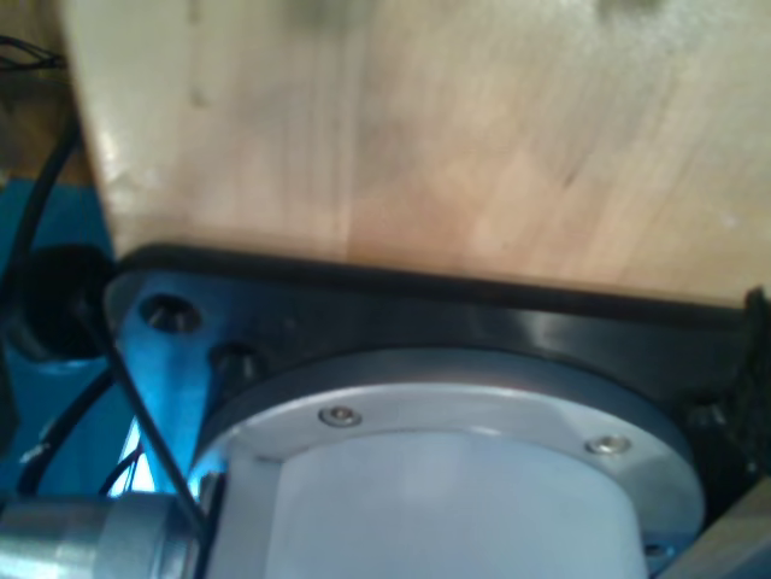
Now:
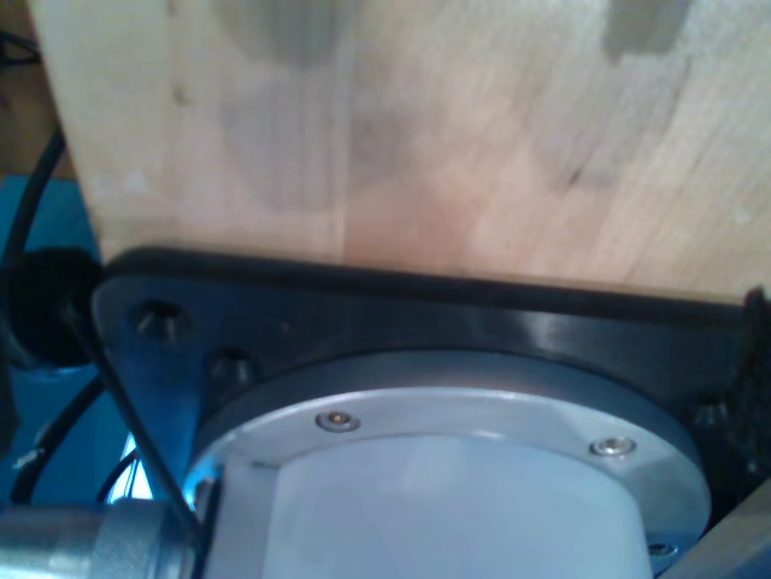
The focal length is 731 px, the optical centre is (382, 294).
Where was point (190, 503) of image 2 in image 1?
[196, 496]
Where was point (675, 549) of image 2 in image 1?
[669, 550]
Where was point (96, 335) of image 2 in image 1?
[109, 330]
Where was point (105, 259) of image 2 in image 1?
[118, 255]
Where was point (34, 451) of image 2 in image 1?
[39, 446]
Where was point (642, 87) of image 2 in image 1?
[633, 95]
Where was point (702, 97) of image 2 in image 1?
[690, 105]
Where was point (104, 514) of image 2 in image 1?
[108, 508]
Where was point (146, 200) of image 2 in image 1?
[160, 199]
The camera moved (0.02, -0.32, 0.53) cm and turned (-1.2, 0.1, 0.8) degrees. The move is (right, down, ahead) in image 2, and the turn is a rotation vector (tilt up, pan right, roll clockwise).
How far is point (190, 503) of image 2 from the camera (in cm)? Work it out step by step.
Match in image 1: (196, 496)
Lens distortion: small
Without the rotation = (196, 496) rotated by (1.2, -0.1, -0.8) degrees = (198, 482)
Disparity in y = 482 - 503 = -21 px
Pixels from centre = 482 - 294 = 188 px
Depth = (focal length · move down - pixels from centre · move ahead) / disparity = (731 · (-0.32) - 188 · 0.53) / (-21) = (-233.92 - 99.64) / (-21) = -333.56 / (-21) = 15.9 cm
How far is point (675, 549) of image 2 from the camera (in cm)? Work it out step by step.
Match in image 1: (669, 550)
Lens distortion: small
Without the rotation = (669, 550) rotated by (1.2, -0.1, -0.8) degrees = (669, 529)
Disparity in y = 529 - 549 = -20 px
Pixels from centre = 529 - 294 = 235 px
Depth = (focal length · move down - pixels from centre · move ahead) / disparity = (731 · (-0.32) - 235 · 0.53) / (-20) = (-233.92 - 124.55) / (-20) = -358.47 / (-20) = 17.9 cm
